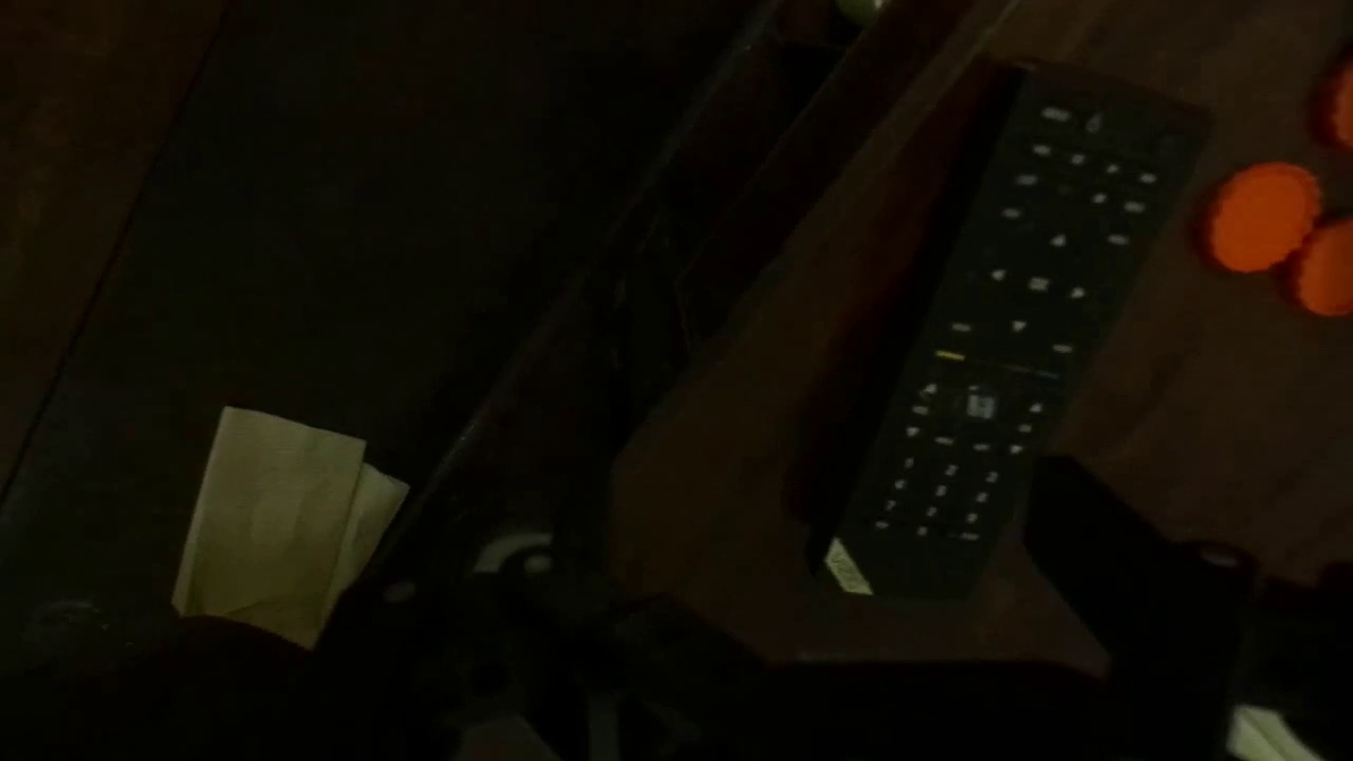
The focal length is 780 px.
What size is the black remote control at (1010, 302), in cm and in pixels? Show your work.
True size ≈ 16.0 cm
Edges: (868, 593), (1118, 82)
Apparent size = sqrt((1118 - 868)^2 + (593 - 82)^2) = 569 px
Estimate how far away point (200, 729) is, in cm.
60.3
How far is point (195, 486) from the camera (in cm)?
52.0
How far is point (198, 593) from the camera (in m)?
0.546
